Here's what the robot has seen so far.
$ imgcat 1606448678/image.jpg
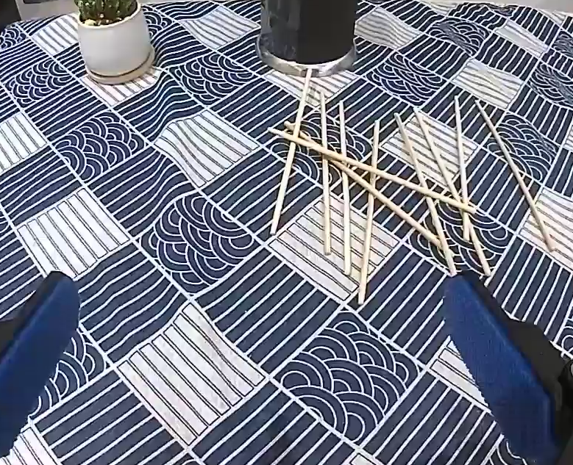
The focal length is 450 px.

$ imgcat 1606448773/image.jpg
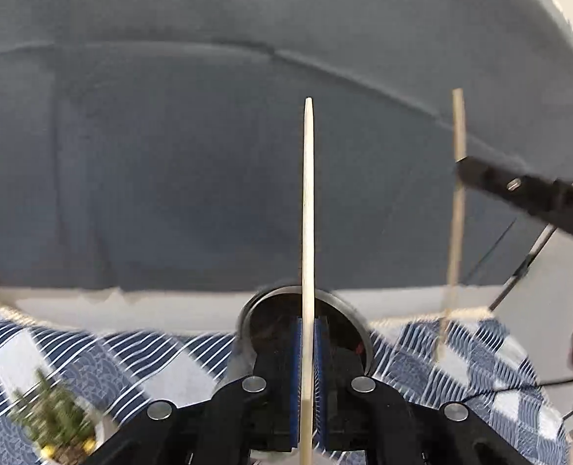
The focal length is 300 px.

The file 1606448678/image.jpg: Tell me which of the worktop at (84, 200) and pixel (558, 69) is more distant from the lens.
Pixel (558, 69)
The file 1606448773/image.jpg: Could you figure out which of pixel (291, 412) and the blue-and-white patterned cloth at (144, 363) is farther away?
The blue-and-white patterned cloth at (144, 363)
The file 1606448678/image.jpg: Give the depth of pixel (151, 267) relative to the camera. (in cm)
Approximately 32.3 centimeters
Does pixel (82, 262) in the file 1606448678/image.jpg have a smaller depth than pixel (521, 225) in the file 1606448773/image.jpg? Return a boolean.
True
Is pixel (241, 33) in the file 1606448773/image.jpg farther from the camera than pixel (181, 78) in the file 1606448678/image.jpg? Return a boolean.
False
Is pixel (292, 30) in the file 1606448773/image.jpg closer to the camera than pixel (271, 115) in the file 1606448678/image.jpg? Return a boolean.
True
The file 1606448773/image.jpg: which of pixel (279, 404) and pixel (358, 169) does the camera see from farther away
Pixel (358, 169)
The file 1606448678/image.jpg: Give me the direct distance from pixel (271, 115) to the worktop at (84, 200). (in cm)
Approximately 19.0 centimeters
